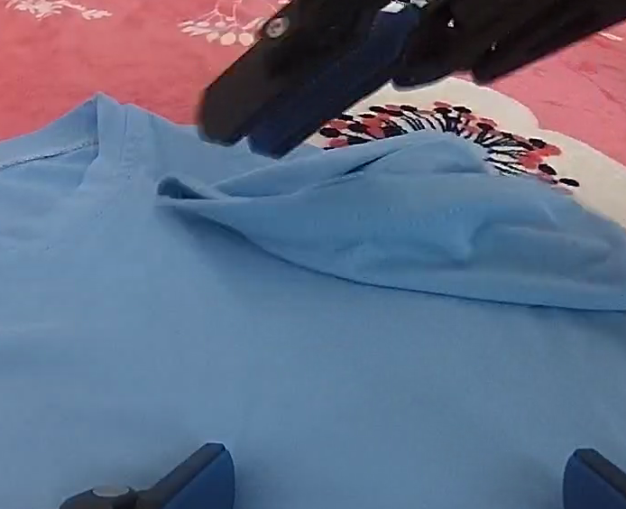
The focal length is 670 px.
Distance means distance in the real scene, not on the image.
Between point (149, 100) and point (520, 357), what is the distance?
24.3cm

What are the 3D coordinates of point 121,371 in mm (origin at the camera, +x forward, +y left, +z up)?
(178, 53, -31)

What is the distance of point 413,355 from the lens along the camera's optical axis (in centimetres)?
19.0

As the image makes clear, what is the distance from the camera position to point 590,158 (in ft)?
1.13

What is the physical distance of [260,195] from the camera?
248 millimetres

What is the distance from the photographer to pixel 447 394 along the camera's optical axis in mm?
178

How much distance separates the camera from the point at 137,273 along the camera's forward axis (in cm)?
21.4

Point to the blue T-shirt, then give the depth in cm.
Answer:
[121,337], 18.9 cm

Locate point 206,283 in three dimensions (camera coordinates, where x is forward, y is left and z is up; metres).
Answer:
(0.212, 0.034, -0.009)

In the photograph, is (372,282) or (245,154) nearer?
(372,282)

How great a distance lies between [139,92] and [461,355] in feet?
0.81

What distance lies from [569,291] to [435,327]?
4.8cm

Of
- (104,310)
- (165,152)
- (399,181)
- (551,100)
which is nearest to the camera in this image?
(104,310)

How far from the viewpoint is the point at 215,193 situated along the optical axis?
0.24 meters

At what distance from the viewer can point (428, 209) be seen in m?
0.22

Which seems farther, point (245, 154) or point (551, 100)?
point (551, 100)

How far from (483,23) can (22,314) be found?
6.54 inches

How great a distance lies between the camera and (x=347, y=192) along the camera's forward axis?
0.746 feet
